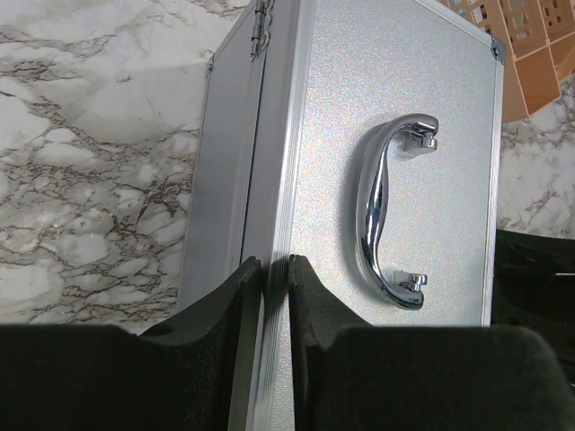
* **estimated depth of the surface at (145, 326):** 27cm
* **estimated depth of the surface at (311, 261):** 15cm
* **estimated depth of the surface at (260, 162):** 16cm
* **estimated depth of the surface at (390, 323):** 18cm
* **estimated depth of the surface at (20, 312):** 23cm
